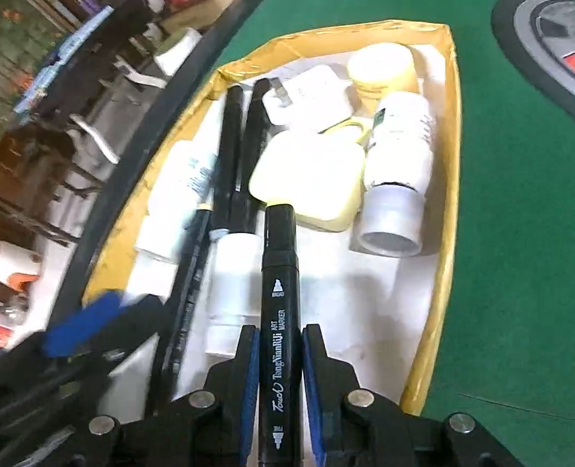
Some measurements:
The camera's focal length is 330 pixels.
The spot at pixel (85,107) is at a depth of 158.4 cm.
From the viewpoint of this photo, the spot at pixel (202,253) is 18.8 cm away.
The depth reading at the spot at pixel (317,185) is 16.1 cm.
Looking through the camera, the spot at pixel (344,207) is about 15.2 cm away.
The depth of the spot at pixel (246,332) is 10.7 cm.
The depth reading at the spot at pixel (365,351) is 13.5 cm.
